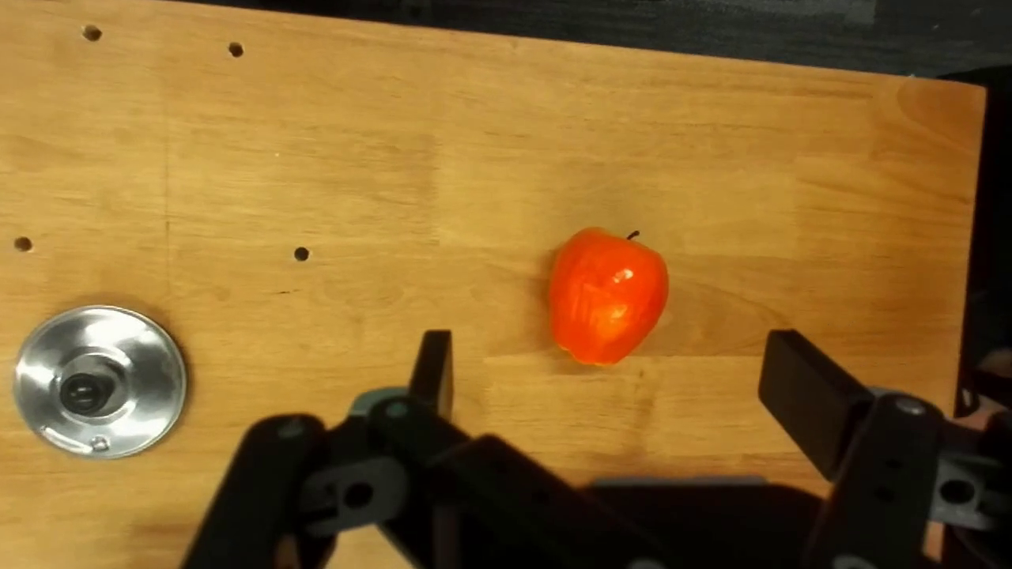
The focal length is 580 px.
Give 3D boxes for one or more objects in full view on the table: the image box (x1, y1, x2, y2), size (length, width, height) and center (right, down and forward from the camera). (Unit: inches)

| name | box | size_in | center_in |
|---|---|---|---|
| silver metal pot lid | [13, 306, 187, 459] | [3.7, 3.5, 1.0] | [-9.6, 2.3, 13.7] |

